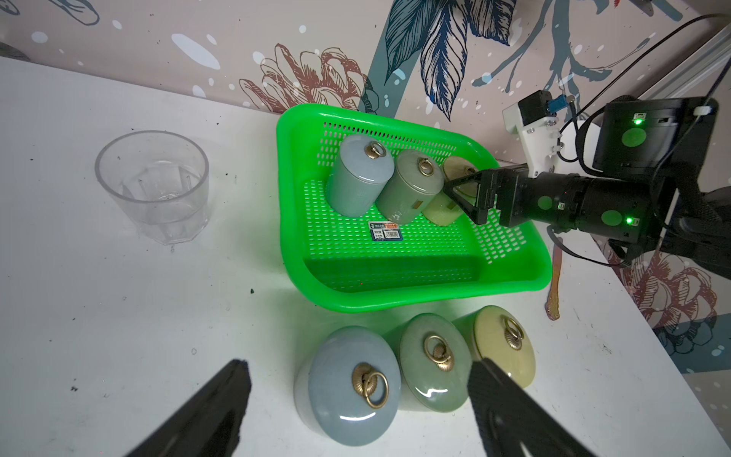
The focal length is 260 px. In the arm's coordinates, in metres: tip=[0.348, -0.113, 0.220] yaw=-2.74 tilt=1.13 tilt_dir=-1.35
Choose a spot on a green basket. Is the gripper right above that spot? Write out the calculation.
Green basket: pixel (354, 273)
Where the gripper would land: (285, 402)
Offset right in the image ≈ 0.066 m
Offset up in the image ≈ 0.135 m
Image right, in the arm's axes = (cos(yaw), sin(yaw)) = (cos(-2.74), sin(-2.74)) = (-0.920, -0.391)
Image up, in the arm's axes = (-sin(yaw), cos(yaw)) = (0.391, -0.920)
Move = offset right × image right + offset up × image up = 0.066 × (-0.920, -0.391) + 0.135 × (0.391, -0.920) = (-0.008, -0.150) m
Target = tip + move = (0.348, -0.113) + (-0.008, -0.150) = (0.340, -0.263) m
Distance to move = √((-0.008)² + (-0.150)²) = 0.150 m
Lined up (within 0.02 m)? 0.150 ≥ 0.02, so no
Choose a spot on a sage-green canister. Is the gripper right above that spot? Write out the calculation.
Sage-green canister: pixel (427, 343)
Where the gripper would land: (285, 402)
Offset right in the image ≈ 0.109 m
Offset up in the image ≈ 0.039 m
Image right, in the arm's axes = (cos(yaw), sin(yaw)) = (cos(-2.74), sin(-2.74)) = (-0.920, -0.391)
Image up, in the arm's axes = (-sin(yaw), cos(yaw)) = (0.391, -0.920)
Move = offset right × image right + offset up × image up = 0.109 × (-0.920, -0.391) + 0.039 × (0.391, -0.920) = (-0.085, -0.078) m
Target = tip + move = (0.348, -0.113) + (-0.085, -0.078) = (0.263, -0.191) m
Distance to move = √((-0.085)² + (-0.078)²) = 0.115 m
Lined up (within 0.02 m)? 0.115 ≥ 0.02, so no
